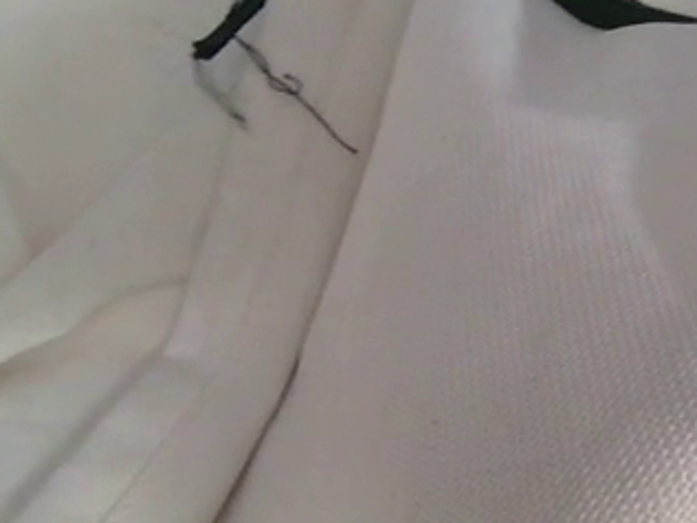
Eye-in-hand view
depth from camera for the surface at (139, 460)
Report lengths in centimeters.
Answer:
25.0 cm
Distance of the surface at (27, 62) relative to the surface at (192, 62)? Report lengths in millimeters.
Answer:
50 mm
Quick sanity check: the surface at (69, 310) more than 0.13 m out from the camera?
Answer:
Yes
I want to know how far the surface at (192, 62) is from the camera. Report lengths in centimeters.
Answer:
30.7 cm
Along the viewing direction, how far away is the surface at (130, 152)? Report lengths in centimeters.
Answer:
29.8 cm
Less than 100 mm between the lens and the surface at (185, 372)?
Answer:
No
